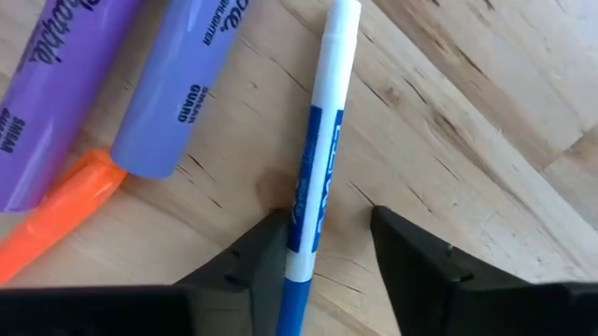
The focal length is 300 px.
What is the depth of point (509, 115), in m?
0.086
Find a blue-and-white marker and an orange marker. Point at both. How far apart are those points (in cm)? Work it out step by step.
Blue-and-white marker: pixel (339, 40), depth ≈ 7.2 cm
Orange marker: pixel (88, 185), depth ≈ 8.4 cm
Offset in the image plane ≈ 7.7 cm
Depth offset = 8.4 - 7.2 = 1.2 cm
Distance = √(offset in the image plane² + depth offset²) = √(7.7² + 1.2²) = 7.8 cm
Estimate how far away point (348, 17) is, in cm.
7.2
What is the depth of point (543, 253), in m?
0.107
